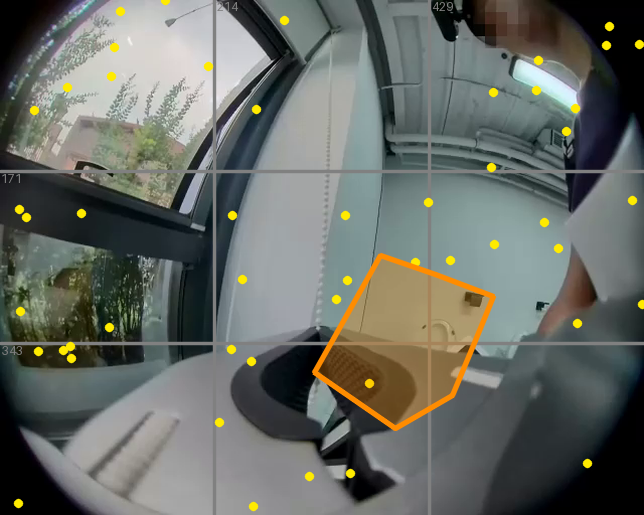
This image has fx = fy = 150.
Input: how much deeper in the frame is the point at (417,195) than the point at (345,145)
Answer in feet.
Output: 4.3 ft
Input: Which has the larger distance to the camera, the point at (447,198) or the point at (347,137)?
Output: the point at (447,198)
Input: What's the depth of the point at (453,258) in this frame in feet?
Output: 4.1 ft
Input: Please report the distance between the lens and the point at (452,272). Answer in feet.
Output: 4.0 ft
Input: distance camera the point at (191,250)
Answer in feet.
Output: 0.9 ft
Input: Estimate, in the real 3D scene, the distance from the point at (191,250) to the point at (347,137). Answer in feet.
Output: 1.3 ft
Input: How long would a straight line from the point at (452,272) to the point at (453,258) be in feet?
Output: 0.5 ft
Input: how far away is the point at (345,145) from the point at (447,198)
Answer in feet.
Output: 6.3 ft
